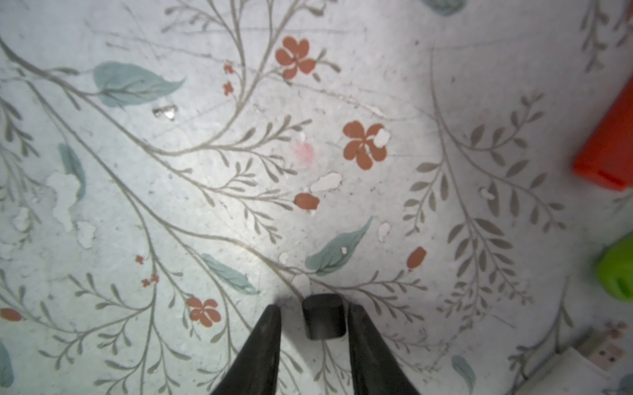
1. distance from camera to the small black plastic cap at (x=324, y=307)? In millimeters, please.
Around 90 mm
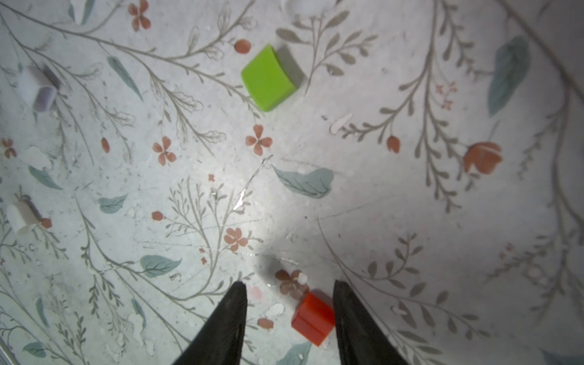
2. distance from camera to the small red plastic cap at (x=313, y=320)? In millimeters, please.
Around 98 mm
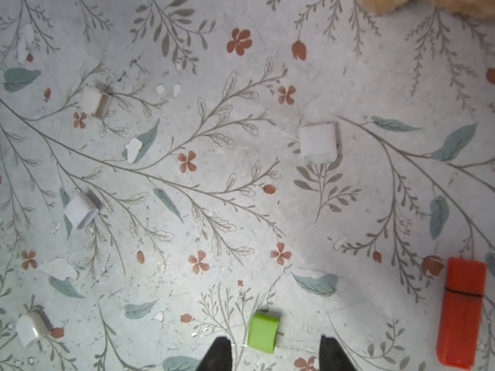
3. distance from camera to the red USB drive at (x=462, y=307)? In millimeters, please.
Around 136 mm
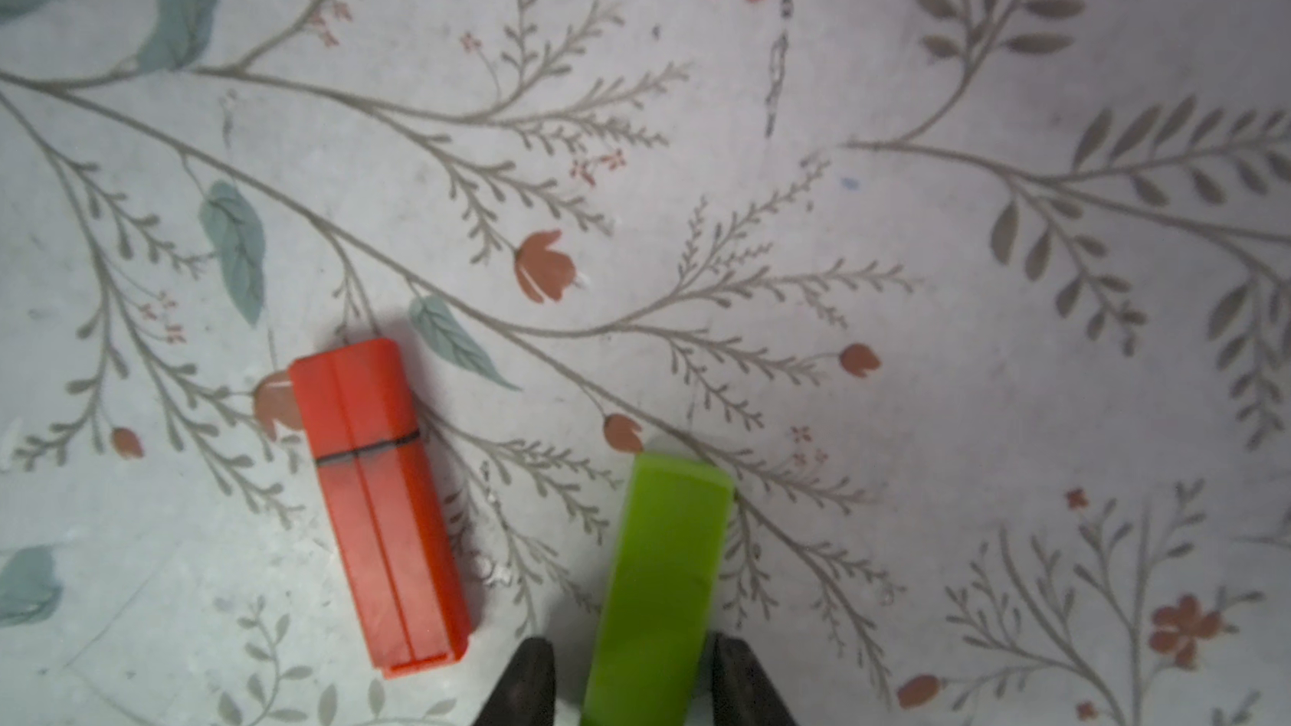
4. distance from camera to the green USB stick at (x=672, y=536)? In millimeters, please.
Around 89 mm
